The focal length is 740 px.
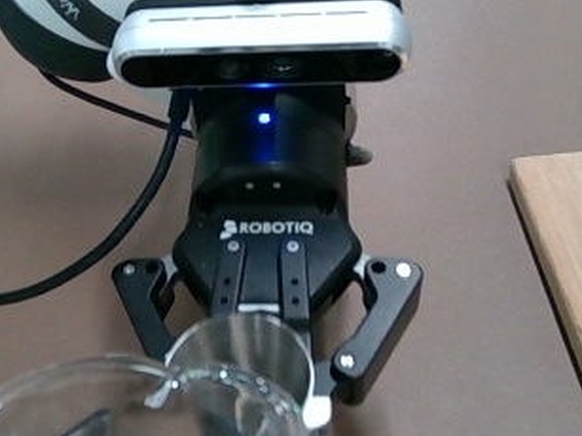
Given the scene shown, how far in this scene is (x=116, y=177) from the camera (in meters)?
0.51

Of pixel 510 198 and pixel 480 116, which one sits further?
pixel 480 116

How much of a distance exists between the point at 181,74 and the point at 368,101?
282mm

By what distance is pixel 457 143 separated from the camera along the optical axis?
506 millimetres

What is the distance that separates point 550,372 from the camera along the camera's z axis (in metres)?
0.38

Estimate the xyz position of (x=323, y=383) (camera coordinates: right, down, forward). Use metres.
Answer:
(0.011, 0.059, 0.268)

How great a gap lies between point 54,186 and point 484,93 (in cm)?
31.5

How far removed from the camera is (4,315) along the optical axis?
428 mm

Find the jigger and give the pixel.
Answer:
[243,353]

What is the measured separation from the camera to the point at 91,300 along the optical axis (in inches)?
17.01

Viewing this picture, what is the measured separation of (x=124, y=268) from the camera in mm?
310

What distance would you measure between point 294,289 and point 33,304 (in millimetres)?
218

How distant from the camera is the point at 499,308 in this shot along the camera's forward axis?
16.21 inches

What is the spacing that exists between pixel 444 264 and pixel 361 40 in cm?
20.4

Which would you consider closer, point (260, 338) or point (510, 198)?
point (260, 338)

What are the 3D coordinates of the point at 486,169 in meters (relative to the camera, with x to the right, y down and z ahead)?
(0.124, -0.032, 0.486)

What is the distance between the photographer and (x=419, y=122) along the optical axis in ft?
1.72

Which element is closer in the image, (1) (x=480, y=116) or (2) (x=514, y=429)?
(2) (x=514, y=429)
